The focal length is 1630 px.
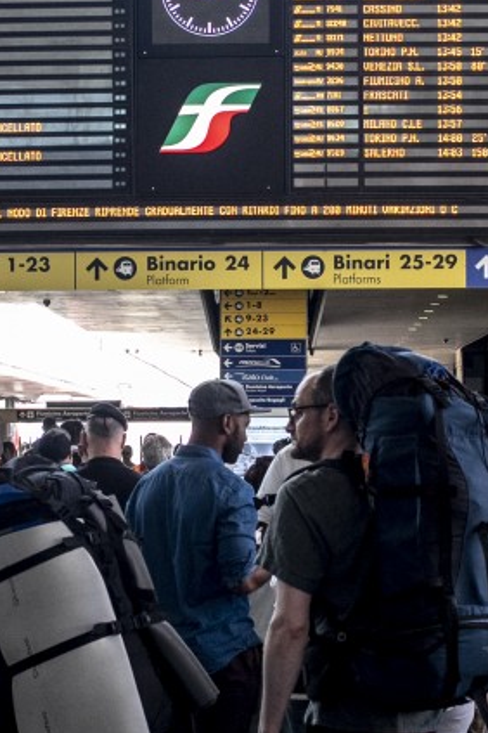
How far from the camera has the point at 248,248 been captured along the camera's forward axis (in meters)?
13.2

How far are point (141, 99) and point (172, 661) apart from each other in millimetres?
9149

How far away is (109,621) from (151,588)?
0.34 m

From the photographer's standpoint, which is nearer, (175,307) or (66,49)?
(66,49)

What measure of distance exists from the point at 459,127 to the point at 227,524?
7818 millimetres

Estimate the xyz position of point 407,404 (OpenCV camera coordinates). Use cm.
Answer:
(38, 9, 378)

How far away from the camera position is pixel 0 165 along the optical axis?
12.8 meters

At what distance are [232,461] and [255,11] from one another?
25.5 ft

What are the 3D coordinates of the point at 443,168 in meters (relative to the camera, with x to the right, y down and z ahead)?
(1.54, -1.52, 12.69)

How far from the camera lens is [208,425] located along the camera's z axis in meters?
5.52

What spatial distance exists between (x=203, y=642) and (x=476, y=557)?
5.67ft

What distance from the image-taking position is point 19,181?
1283 cm

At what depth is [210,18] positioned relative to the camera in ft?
42.0

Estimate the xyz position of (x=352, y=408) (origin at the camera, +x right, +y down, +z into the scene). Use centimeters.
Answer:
(26, 10, 388)

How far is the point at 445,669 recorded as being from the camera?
12.2ft

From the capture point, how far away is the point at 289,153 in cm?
1275

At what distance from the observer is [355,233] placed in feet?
42.9

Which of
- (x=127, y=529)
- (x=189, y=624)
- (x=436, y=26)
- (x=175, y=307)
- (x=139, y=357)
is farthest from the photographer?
(x=139, y=357)

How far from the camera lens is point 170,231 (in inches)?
511

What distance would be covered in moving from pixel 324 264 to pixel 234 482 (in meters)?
7.75

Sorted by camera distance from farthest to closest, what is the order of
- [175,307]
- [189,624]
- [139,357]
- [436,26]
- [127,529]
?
[139,357] > [175,307] > [436,26] > [189,624] > [127,529]
